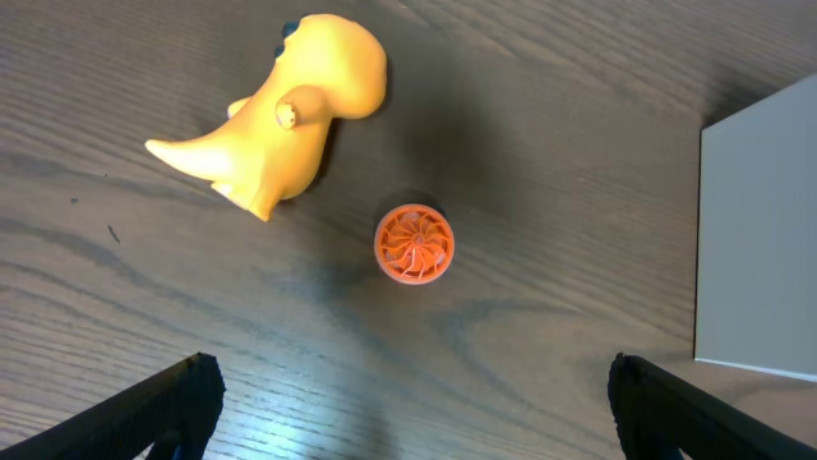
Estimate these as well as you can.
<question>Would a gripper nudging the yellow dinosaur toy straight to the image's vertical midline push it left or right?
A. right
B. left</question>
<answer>A.</answer>
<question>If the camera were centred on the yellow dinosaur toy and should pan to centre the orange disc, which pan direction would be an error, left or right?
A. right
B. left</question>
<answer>B.</answer>
